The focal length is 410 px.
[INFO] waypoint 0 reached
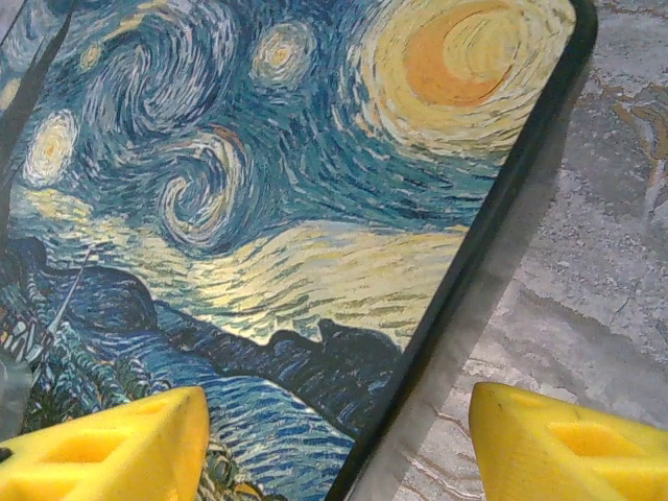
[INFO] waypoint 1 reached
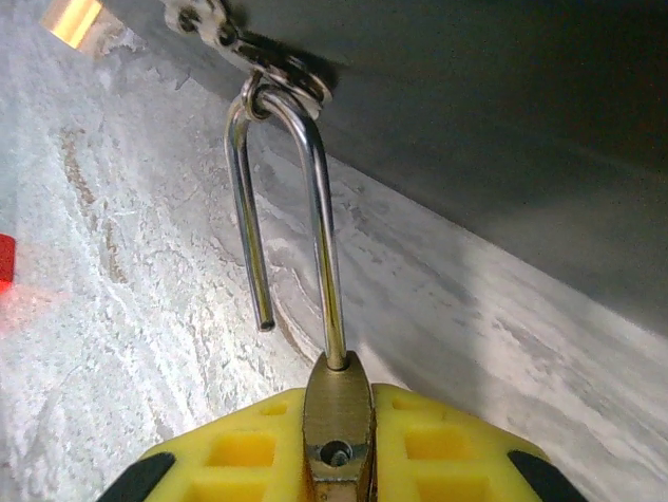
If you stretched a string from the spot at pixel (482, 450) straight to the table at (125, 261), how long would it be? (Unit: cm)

15.6

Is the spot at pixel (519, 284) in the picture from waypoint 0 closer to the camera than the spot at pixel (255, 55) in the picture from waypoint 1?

No

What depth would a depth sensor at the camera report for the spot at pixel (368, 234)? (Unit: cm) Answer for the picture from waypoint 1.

11.8

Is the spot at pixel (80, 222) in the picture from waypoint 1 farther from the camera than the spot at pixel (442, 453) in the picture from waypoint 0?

Yes

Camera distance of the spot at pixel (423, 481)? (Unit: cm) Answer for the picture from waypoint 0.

14.8

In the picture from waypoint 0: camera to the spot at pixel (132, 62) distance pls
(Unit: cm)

15.5

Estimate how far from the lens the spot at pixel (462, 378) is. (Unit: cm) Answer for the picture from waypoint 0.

15.2

